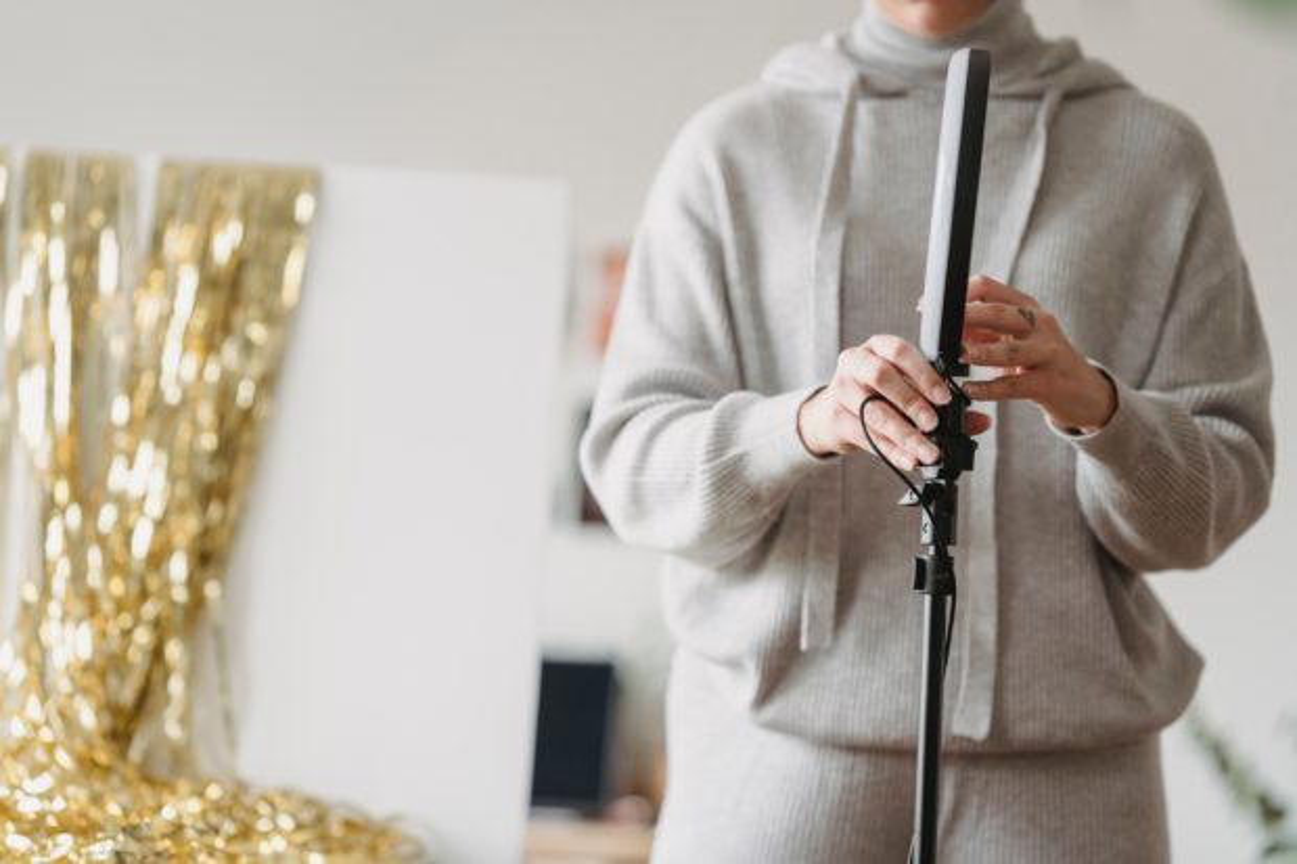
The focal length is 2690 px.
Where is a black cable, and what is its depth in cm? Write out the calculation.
Location: (923, 505)
Edges: (881, 394), (944, 683)
Span in pixels = sqrt((944 - 881)^2 + (683 - 394)^2) = 296 px
Physical span: about 20.9 cm
Distance = focal length * physical span / span in pixels = 2690 * 20.9 / 296 = 189.9 cm
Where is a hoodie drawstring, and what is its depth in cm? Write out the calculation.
Location: (825, 369)
Edges: (812, 649), (854, 76)
Span in pixels = sqrt((854 - 812)^2 + (649 - 76)^2) = 575 px
Physical span: about 49.2 cm
Distance = focal length * physical span / span in pixels = 2690 * 49.2 / 575 = 230.2 cm
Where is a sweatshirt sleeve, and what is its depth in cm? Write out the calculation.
Location: (685, 390)
Edges: (672, 147), (701, 561)
Span in pixels = sqrt((701 - 672)^2 + (561 - 147)^2) = 415 px
Physical span: about 35.8 cm
Distance = focal length * physical span / span in pixels = 2690 * 35.8 / 415 = 232.1 cm
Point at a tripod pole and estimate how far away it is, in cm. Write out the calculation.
Location: (929, 724)
Edges: (925, 862), (936, 590)
Span in pixels = sqrt((936 - 925)^2 + (862 - 590)^2) = 272 px
Physical span: about 18.2 cm
Distance = focal length * physical span / span in pixels = 2690 * 18.2 / 272 = 180.0 cm
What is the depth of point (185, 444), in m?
2.959
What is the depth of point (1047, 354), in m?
2.043
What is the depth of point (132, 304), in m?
3.001
